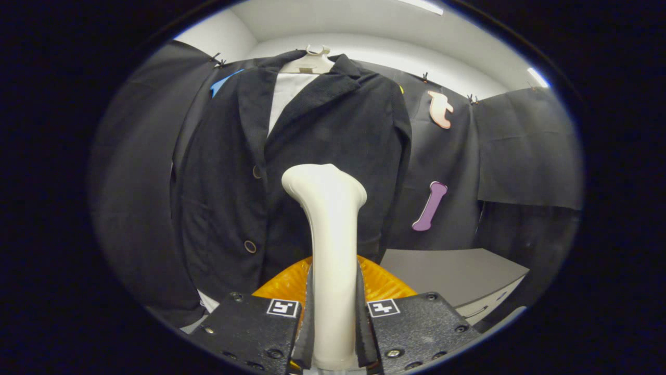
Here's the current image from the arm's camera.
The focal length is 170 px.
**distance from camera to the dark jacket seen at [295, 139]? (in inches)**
9.0in

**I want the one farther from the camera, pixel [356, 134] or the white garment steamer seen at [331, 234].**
Pixel [356, 134]

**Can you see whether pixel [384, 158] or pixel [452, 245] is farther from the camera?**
Pixel [452, 245]

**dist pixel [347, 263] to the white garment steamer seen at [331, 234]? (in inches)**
1.1in

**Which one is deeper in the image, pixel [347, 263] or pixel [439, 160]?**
Pixel [439, 160]

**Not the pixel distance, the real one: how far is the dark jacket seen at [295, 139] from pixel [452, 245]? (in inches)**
39.7in

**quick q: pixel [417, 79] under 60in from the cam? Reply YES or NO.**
YES

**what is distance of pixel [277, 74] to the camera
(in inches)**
9.2in

